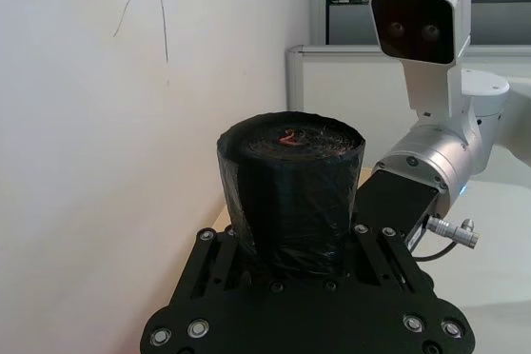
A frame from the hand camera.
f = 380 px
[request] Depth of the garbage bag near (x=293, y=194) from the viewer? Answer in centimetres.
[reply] 11.9 centimetres
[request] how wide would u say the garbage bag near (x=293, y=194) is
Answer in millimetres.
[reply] 47 millimetres
